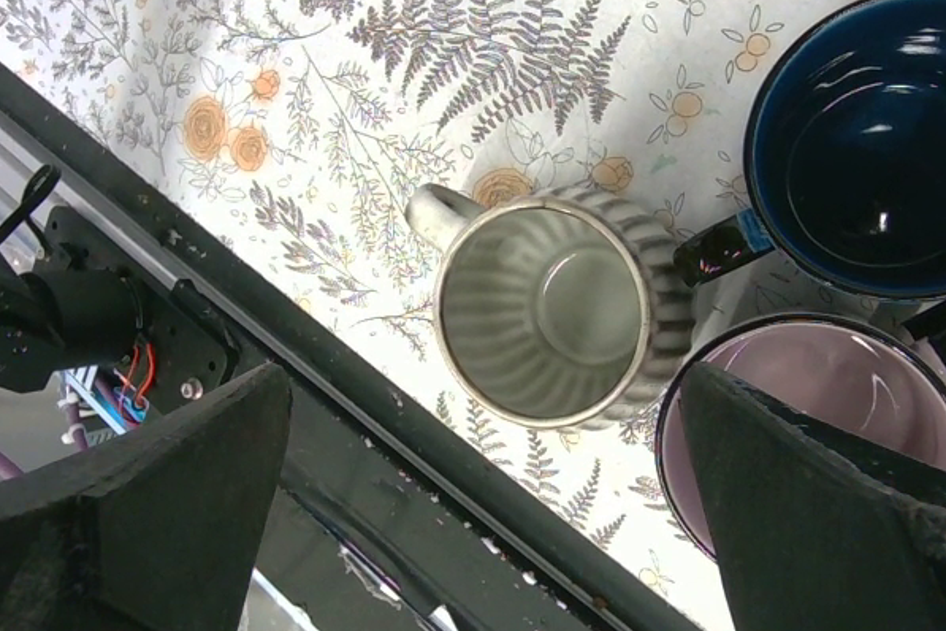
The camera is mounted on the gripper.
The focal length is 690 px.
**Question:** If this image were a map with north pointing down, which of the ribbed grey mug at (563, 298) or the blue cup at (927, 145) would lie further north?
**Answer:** the ribbed grey mug

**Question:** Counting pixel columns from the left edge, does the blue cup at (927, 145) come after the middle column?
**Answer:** yes

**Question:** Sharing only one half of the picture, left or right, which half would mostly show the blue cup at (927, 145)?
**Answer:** right

